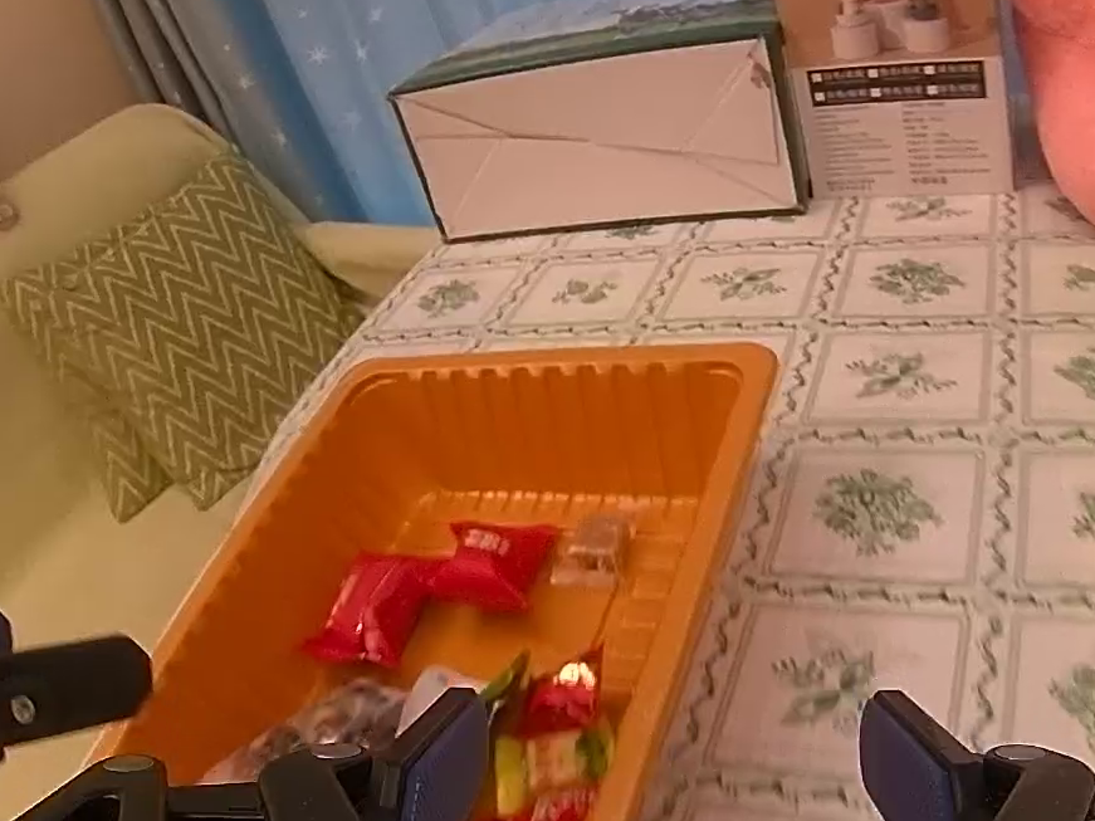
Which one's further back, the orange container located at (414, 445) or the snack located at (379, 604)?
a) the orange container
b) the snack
a
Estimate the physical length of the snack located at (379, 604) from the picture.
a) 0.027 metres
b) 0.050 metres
b
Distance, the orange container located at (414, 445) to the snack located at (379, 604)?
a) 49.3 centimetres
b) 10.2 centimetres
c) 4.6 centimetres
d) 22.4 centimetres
b
